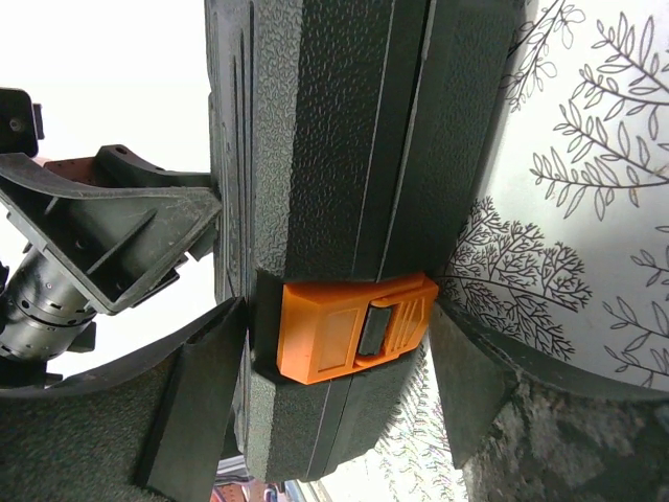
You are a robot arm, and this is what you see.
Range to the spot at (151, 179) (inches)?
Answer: 10.6in.
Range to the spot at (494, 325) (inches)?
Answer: 4.9in.
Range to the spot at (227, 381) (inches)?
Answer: 4.7in.
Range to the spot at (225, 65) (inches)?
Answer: 5.9in.
